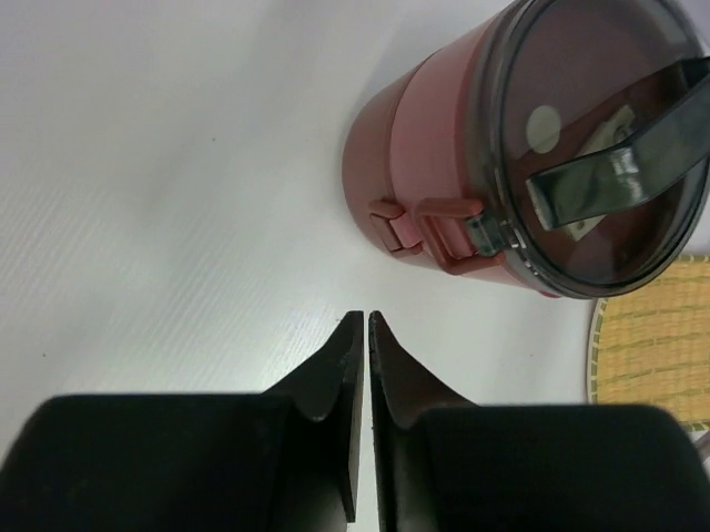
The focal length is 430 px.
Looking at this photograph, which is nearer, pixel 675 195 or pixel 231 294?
pixel 675 195

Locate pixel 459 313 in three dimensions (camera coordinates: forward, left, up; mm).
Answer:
(382, -87, -41)

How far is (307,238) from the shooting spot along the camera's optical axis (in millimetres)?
324

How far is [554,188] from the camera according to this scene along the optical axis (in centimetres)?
16.8

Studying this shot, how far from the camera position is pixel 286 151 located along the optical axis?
312 millimetres

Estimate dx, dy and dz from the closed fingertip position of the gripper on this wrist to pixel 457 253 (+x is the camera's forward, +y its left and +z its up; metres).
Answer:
(0.048, -0.043, 0.025)

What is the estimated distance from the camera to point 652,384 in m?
0.488

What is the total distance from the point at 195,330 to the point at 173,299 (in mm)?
26

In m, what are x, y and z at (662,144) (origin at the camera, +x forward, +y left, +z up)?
(0.162, -0.114, 0.046)

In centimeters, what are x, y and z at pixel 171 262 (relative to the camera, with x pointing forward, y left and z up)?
(29.0, 12.7, 0.3)

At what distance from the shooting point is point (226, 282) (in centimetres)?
30.5

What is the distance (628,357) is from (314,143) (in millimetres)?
405

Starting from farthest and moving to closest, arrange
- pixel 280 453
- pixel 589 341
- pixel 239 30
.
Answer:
pixel 589 341, pixel 239 30, pixel 280 453

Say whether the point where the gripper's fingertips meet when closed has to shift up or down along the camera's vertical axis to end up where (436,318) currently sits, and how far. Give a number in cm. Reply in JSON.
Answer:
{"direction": "down", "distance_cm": 2.6}

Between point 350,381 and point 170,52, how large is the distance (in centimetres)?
27.6

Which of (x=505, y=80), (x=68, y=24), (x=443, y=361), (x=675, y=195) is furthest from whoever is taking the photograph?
(x=443, y=361)

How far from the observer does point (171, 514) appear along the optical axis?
0.029 metres

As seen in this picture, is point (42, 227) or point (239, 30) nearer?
point (42, 227)

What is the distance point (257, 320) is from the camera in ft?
1.037

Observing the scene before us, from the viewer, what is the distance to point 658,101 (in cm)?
20.7

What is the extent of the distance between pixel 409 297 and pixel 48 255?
25.5 cm

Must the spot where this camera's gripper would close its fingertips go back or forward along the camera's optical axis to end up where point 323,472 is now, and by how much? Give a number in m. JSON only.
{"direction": "back", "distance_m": 0.095}

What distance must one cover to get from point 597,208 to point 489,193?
1.64 inches

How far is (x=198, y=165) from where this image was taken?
291mm

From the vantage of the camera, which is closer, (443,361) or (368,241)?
(368,241)

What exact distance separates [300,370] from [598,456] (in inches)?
2.81

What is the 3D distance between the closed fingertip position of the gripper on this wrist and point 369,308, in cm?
20.0
